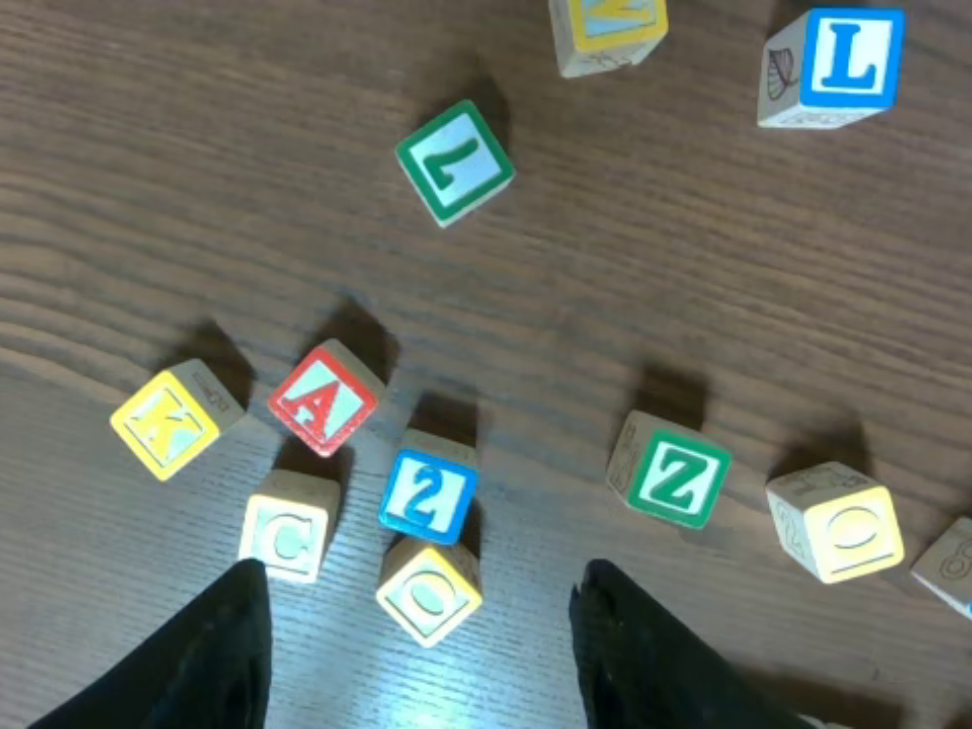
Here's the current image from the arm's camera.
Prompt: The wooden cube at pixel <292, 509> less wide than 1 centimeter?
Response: no

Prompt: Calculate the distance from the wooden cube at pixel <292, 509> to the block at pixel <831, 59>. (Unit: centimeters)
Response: around 23.2 centimeters

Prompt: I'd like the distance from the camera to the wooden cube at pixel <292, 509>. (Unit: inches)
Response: around 9.3 inches

